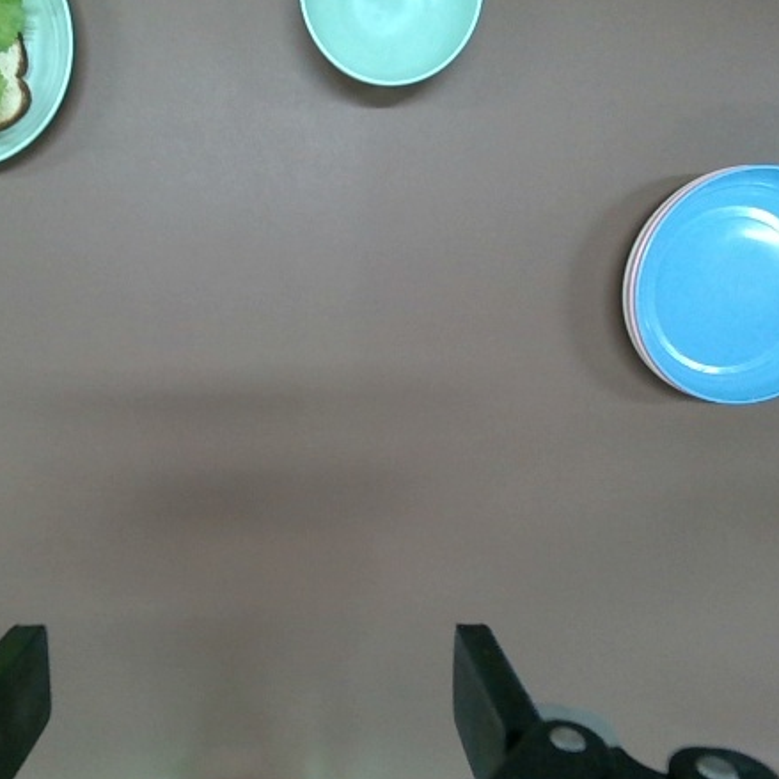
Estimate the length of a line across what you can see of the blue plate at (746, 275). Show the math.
True size: about 19.9 cm
Opposite edges: (746, 167), (746, 401)
Size in the image = 401 - 167 = 234 px
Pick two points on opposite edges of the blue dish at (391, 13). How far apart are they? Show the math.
True size: about 13.0 cm
Opposite edges: (304, 15), (478, 15)
Size in the image = 478 - 304 = 174 px
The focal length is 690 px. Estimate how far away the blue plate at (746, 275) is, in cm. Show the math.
Depth = focal length * true size / size in the image = 690 * 19.9 / 234 = 58.7 cm
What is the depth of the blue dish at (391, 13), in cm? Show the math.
Depth = focal length * true size / size in the image = 690 * 13.0 / 174 = 51.6 cm
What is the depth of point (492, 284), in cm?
59.3
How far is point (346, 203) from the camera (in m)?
0.57
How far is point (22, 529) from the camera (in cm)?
62.3
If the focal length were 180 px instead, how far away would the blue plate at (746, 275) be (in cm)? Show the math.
Depth = focal length * true size / size in the image = 180 * 19.9 / 234 = 15.3 cm
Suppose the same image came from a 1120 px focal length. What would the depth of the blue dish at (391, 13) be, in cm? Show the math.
Depth = focal length * true size / size in the image = 1120 * 13.0 / 174 = 83.7 cm
